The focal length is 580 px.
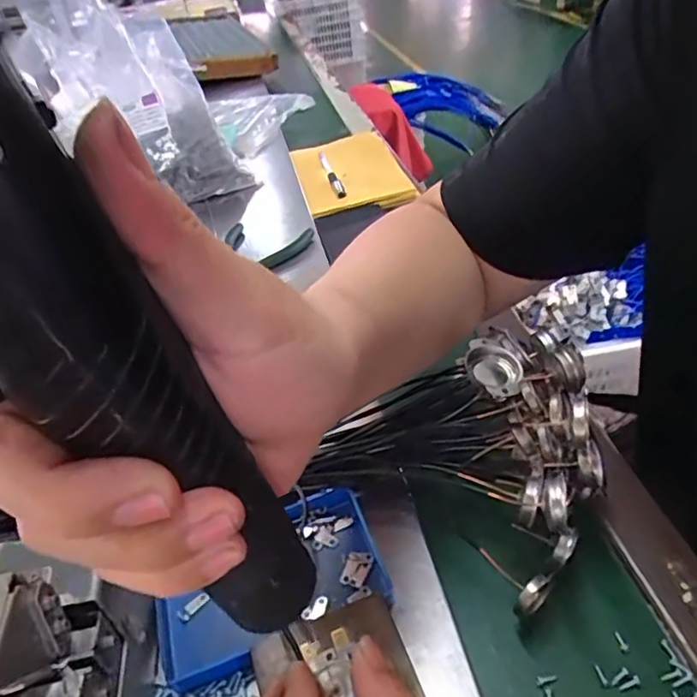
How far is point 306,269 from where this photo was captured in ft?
1.944

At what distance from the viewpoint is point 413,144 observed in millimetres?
2272

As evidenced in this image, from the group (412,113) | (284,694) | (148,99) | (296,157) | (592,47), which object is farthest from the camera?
(412,113)

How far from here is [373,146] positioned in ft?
2.754

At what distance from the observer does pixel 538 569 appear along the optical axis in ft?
1.020

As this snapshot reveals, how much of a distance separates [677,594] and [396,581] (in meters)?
0.146

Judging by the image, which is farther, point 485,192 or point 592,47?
point 485,192

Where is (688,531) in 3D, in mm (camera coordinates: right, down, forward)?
(178, 95, 304)

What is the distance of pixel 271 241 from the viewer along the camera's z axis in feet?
2.664

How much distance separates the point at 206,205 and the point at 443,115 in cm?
206.4

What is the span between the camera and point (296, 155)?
2.705 feet

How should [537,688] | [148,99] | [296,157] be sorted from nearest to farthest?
[537,688]
[148,99]
[296,157]

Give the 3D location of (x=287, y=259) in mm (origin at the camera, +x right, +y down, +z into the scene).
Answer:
(-60, -87, 573)

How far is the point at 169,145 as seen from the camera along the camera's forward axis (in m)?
0.683

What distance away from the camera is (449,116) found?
99.55 inches

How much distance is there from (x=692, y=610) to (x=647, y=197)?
215 millimetres

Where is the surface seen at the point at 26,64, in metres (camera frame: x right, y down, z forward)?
(-0.435, -0.384, 0.786)

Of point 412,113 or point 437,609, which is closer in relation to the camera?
point 437,609

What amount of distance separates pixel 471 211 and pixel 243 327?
26.0 cm

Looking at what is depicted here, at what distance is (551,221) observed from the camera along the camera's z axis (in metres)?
0.341

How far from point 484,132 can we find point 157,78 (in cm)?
217.3

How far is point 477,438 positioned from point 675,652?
139 mm
